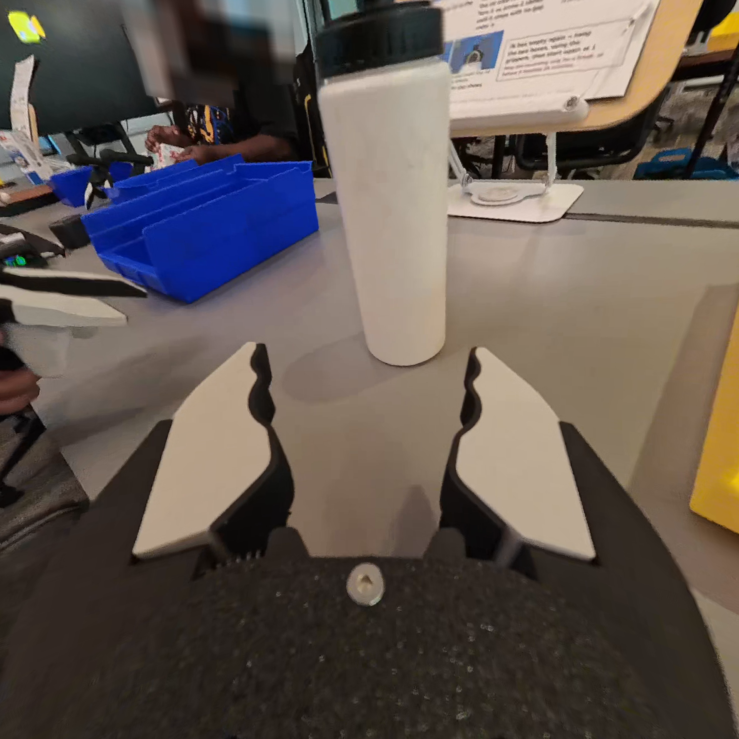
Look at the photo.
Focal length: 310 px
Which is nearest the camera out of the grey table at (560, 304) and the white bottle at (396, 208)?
Going with the white bottle.
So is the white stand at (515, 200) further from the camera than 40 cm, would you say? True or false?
true
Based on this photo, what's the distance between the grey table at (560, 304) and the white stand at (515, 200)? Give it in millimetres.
Around 287 mm.
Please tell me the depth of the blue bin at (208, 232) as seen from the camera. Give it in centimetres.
I'd estimate 39.9 cm.
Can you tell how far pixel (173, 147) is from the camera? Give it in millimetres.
It's roughly 1052 mm from the lens.
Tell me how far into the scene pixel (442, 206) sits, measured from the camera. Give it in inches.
7.7 in from the camera.
